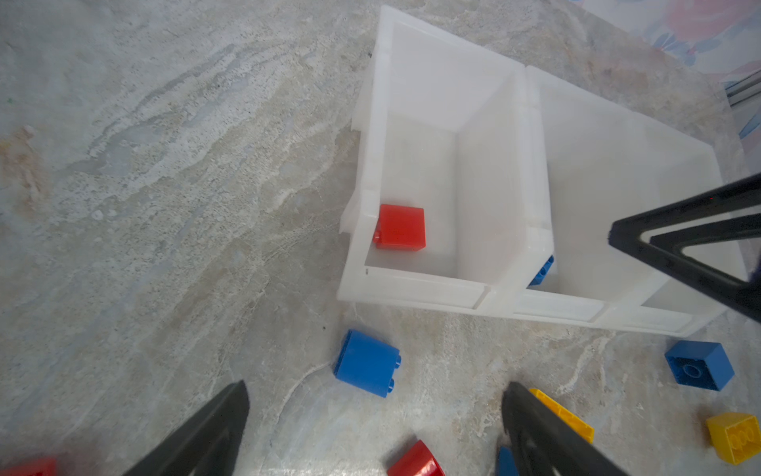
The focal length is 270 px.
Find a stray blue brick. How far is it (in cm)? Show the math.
Position in the image: (367, 362)
Opposite edges: (340, 352), (393, 373)
Span in pixels = √((393 - 340)² + (373 - 352)²) = 57 px
Real span ≈ 4.0 cm
Distance from the camera = focal length · real span / span in pixels = 270 · 4.0 / 57 = 18.9 cm
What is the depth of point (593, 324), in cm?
22.8
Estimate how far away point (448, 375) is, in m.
0.215
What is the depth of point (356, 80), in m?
0.253
